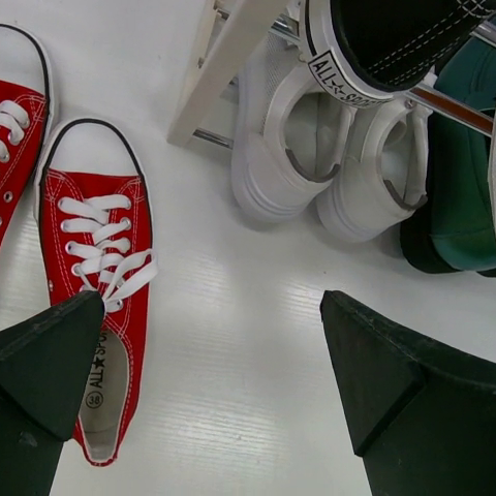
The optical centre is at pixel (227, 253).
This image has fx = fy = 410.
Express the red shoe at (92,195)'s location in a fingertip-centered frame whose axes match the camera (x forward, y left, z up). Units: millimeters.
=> [143, 92, 58]
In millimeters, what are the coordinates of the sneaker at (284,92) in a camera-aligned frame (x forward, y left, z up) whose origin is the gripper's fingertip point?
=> [147, -48, 135]
